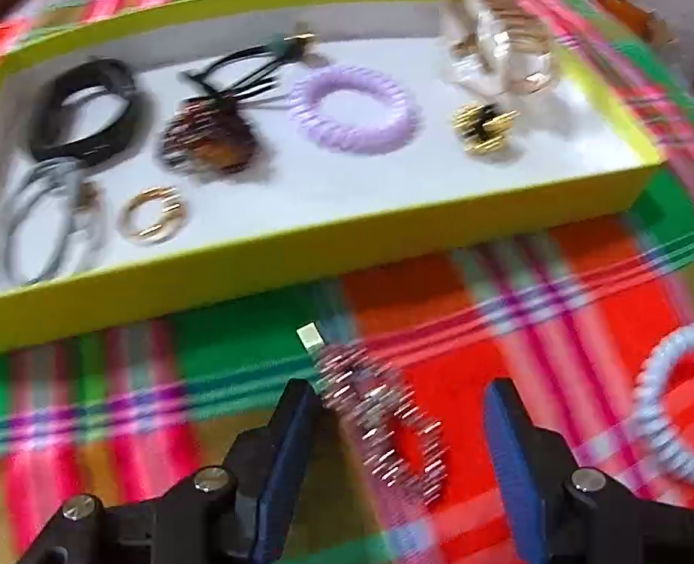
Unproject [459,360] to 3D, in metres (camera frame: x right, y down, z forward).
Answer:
(0.034, 0.024, 0.136)

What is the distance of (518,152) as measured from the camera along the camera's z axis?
0.186 metres

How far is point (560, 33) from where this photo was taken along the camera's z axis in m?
0.258

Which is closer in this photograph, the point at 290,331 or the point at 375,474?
the point at 375,474

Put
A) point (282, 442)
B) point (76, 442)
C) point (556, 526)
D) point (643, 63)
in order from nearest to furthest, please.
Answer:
point (556, 526)
point (282, 442)
point (76, 442)
point (643, 63)

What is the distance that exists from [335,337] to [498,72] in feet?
0.418

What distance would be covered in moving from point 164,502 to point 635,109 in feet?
0.942

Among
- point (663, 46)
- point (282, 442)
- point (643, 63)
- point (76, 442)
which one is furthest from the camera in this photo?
point (663, 46)

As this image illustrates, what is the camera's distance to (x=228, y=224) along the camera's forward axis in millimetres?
153

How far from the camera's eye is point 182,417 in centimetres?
12.1

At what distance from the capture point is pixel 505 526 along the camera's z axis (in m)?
0.110

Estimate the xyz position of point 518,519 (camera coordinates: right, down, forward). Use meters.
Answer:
(0.032, 0.046, 0.077)

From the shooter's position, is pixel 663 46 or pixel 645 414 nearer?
pixel 645 414

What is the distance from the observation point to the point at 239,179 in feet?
0.538

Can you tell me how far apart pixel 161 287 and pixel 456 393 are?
0.089 meters

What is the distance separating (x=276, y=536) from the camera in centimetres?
7.4

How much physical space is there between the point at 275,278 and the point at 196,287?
0.078ft

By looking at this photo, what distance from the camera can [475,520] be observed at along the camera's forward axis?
4.37 inches

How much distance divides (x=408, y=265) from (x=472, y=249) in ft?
0.082

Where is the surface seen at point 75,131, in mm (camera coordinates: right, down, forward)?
(-124, -66, 175)

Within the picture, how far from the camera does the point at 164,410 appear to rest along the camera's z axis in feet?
0.399

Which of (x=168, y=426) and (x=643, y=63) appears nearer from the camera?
(x=168, y=426)

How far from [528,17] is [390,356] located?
16.1 cm
